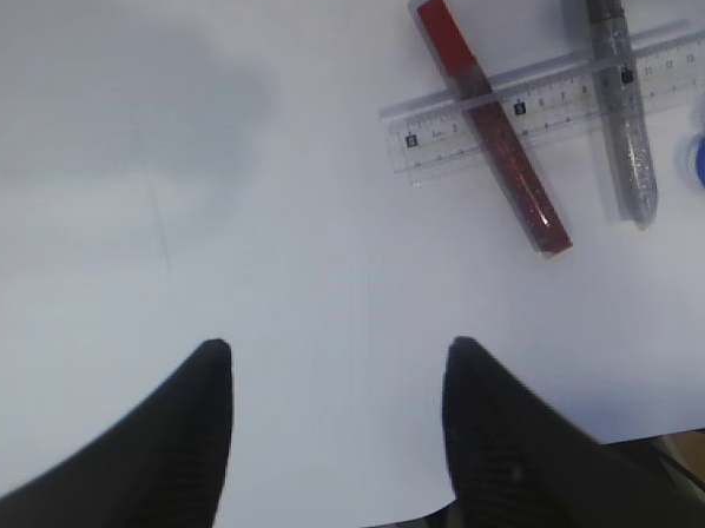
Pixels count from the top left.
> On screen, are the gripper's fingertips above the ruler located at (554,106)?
no
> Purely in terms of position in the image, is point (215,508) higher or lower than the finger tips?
lower
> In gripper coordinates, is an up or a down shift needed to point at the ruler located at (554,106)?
up
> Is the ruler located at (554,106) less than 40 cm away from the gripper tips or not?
yes
